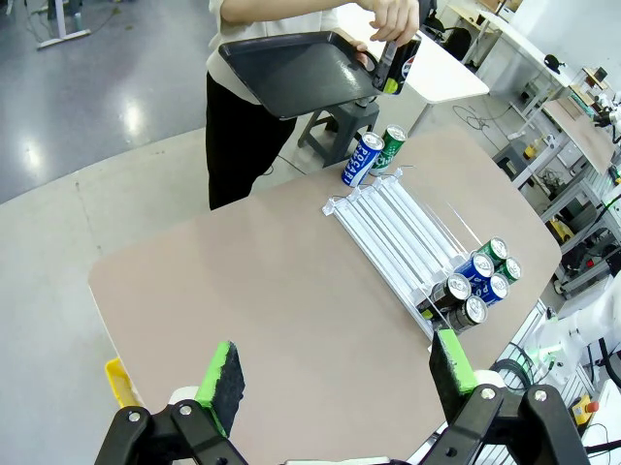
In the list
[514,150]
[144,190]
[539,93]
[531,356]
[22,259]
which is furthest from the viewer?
[539,93]

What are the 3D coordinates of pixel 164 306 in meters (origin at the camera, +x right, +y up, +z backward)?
(-0.244, -0.118, -0.550)

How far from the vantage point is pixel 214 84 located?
2.793ft

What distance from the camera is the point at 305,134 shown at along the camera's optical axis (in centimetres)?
205.2

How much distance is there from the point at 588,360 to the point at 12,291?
8.120 ft

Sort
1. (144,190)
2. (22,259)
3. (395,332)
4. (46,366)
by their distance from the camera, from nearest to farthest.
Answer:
1. (395,332)
2. (46,366)
3. (22,259)
4. (144,190)

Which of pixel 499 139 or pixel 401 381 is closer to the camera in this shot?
pixel 401 381

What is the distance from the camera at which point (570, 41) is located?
2.598 metres

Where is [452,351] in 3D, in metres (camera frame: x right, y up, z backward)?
(0.051, -0.041, -0.113)

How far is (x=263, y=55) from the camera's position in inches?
29.18

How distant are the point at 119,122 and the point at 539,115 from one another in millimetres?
4060

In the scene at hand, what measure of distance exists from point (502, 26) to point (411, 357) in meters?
3.403

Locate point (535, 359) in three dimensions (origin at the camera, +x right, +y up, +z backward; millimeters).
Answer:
(690, -377, -875)

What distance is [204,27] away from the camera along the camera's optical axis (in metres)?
2.584

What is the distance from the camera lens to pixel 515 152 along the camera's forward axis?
86.14 inches

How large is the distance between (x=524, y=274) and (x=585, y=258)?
1.994 meters

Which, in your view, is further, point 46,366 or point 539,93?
point 539,93

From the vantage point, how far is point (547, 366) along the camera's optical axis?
85.1 centimetres

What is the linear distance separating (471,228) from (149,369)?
0.806 m

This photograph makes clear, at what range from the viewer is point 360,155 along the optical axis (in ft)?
2.387

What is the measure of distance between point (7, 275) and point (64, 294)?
1.136ft

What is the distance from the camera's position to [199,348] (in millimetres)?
535

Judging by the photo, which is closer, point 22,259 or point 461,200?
point 461,200
